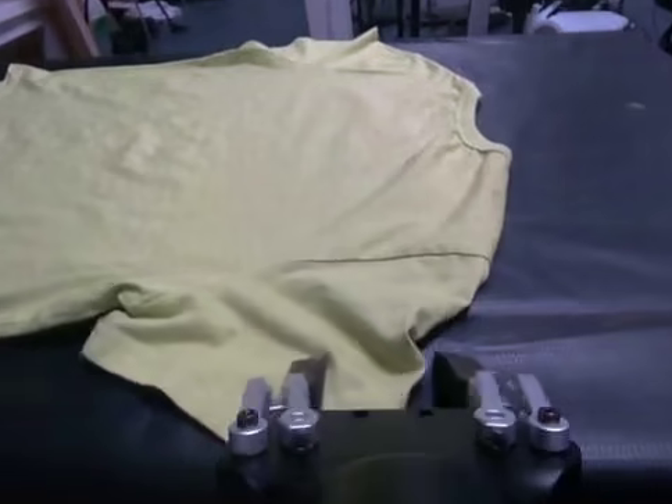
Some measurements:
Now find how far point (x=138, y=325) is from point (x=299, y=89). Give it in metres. 0.323
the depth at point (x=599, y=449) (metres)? 0.187
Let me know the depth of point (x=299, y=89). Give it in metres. 0.490
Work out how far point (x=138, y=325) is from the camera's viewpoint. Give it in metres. 0.256
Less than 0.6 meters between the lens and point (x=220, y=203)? yes
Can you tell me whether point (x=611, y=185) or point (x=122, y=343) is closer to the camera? point (x=122, y=343)
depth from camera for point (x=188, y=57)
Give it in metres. 0.597
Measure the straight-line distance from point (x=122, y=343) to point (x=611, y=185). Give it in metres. 0.336
